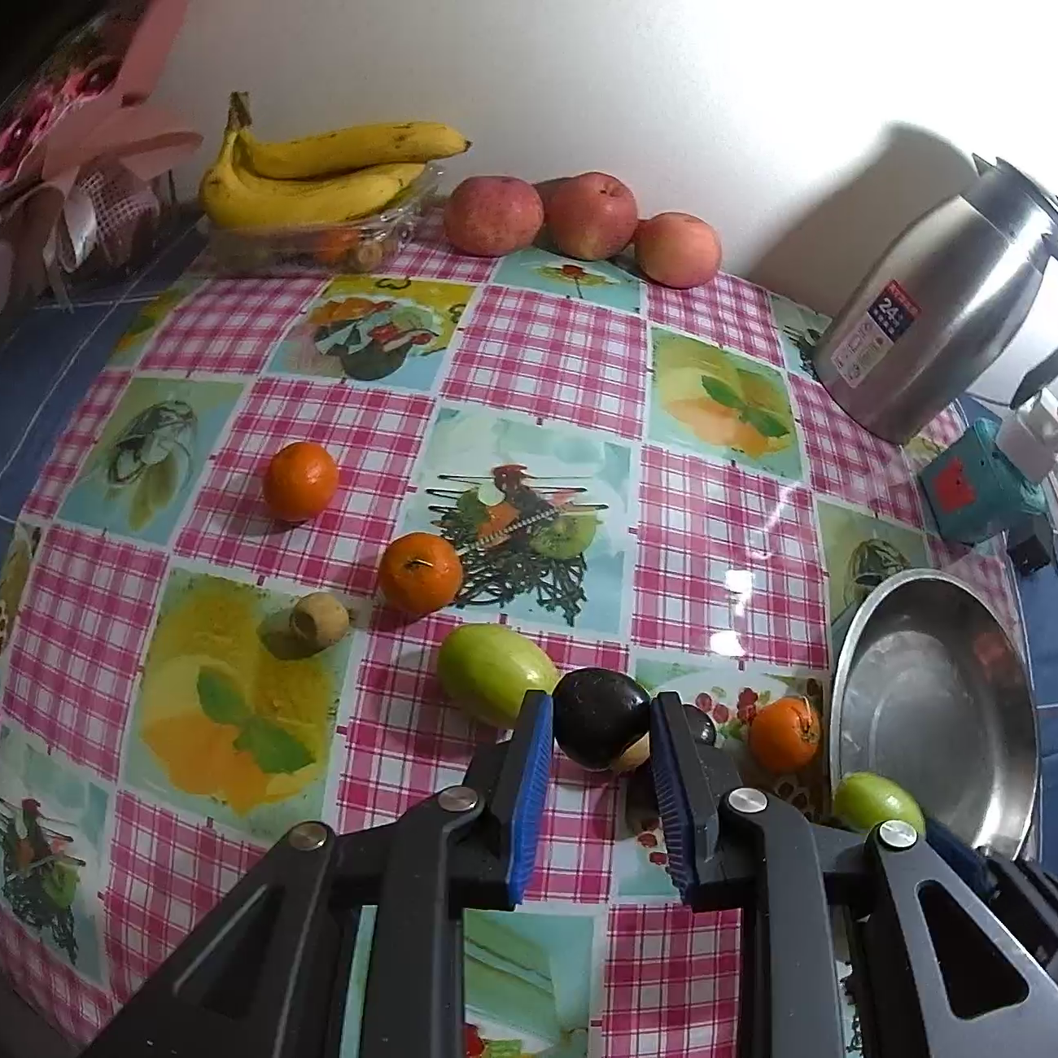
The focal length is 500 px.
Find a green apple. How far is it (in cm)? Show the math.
Location: (489, 666)
Edges: (465, 710), (520, 635)
Apparent size = sqrt((520 - 465)**2 + (710 - 635)**2) = 93 px
True size ~ 3.7 cm
Distance from the camera = focal length * true size / apparent size = 500 * 3.7 / 93 = 19.9 cm
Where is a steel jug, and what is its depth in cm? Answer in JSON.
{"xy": [950, 291], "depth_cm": 24.9}
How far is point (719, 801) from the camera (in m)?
0.078
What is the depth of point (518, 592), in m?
0.238
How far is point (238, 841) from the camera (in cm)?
15.5
